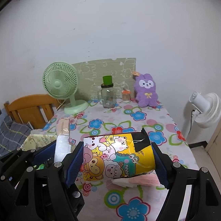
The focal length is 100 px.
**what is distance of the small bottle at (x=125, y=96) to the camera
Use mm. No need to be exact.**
649 mm.

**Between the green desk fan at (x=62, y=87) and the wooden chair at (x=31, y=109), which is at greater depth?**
The wooden chair.

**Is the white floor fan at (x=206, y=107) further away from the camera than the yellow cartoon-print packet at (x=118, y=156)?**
Yes.

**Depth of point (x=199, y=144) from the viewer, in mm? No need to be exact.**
960 mm.

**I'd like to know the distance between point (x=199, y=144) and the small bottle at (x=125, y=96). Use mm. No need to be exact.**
1237 mm.

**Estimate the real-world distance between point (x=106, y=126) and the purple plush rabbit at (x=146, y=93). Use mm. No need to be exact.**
300 mm.

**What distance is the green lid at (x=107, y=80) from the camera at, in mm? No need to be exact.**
558 mm.

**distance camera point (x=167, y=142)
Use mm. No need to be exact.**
343 mm.

